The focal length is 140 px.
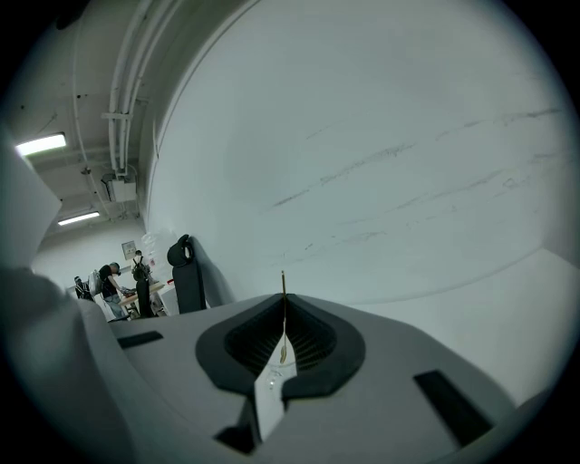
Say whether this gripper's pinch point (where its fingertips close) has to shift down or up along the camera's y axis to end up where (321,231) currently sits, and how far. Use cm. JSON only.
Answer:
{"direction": "up", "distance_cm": 4.6}

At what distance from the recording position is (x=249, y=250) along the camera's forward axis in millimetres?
475

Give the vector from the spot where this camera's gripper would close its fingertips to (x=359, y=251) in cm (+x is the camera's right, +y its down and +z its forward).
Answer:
(16.3, -0.2, 17.6)

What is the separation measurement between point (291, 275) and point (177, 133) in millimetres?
1155

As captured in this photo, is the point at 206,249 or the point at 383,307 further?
the point at 206,249

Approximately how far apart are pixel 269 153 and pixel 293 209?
0.169 meters

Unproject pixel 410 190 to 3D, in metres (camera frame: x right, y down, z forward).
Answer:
(0.230, -0.072, 0.204)

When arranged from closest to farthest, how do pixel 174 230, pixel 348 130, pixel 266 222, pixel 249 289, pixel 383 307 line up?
1. pixel 348 130
2. pixel 383 307
3. pixel 266 222
4. pixel 249 289
5. pixel 174 230

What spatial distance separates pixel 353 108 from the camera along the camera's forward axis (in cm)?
21.5

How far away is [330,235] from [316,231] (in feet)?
0.113

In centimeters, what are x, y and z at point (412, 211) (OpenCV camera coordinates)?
(23.7, -3.3, 21.0)

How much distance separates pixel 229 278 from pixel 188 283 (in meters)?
0.311

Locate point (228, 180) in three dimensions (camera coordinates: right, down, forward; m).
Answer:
(-0.217, -0.172, 0.455)

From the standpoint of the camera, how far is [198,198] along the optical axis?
61.7 centimetres

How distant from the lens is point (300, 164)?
1.014ft

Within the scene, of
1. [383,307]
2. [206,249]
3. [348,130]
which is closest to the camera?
[348,130]

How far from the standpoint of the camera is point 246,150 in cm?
38.4

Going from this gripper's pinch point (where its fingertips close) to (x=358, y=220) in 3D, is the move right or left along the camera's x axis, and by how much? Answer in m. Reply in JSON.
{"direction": "right", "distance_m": 0.153}

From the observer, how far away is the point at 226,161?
445 millimetres

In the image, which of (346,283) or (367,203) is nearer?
(367,203)

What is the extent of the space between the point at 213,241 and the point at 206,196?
21.7 cm

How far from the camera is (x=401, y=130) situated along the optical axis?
7.24 inches

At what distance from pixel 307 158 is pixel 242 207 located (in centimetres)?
26.7

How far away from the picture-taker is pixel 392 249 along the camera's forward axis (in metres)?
0.244

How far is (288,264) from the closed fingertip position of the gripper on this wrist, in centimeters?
29.3

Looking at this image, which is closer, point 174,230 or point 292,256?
point 292,256

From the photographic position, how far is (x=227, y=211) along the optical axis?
498 mm
